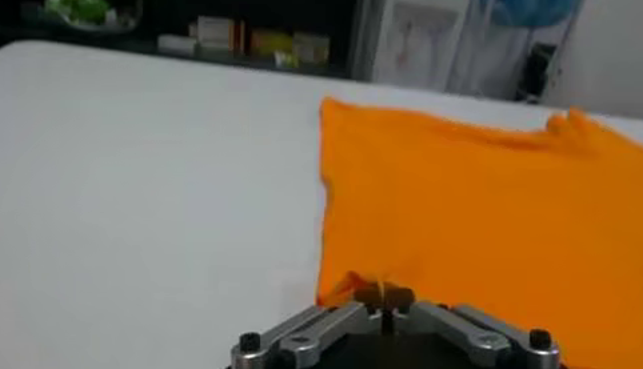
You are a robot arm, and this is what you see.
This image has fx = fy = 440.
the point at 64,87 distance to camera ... 0.517 m
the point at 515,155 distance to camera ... 0.510 m
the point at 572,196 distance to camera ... 0.443 m
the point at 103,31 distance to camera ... 1.585 m
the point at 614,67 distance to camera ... 1.980 m
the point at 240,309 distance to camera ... 0.284 m
